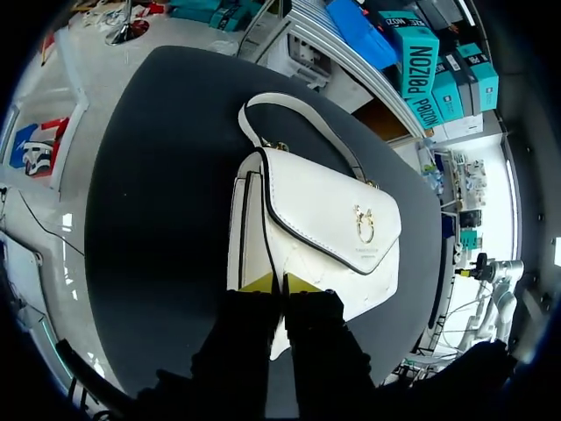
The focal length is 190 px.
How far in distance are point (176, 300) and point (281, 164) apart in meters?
0.127

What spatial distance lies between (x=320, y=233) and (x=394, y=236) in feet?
0.367

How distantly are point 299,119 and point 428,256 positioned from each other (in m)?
0.628

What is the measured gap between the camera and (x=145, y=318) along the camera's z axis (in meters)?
0.097

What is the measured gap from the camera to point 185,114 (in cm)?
13.2

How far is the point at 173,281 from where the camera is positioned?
4.58 inches

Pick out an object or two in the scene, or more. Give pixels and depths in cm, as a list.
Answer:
- tabletop [159,175]: 11.9 cm
- bag [326,230]: 11.8 cm

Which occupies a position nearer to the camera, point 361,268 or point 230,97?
point 361,268

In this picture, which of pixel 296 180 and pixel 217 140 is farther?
pixel 217 140

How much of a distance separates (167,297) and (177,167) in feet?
0.333

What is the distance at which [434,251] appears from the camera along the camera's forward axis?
547mm

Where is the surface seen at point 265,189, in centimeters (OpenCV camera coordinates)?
(-0.8, -1.1, 10.2)

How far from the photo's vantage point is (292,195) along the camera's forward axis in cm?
10.8

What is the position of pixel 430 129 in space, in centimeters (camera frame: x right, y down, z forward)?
(90.5, -47.8, 76.0)

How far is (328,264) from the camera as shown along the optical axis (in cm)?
12.8

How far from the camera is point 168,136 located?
12.4cm

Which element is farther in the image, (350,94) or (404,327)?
(350,94)

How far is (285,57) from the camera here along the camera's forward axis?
0.698 m
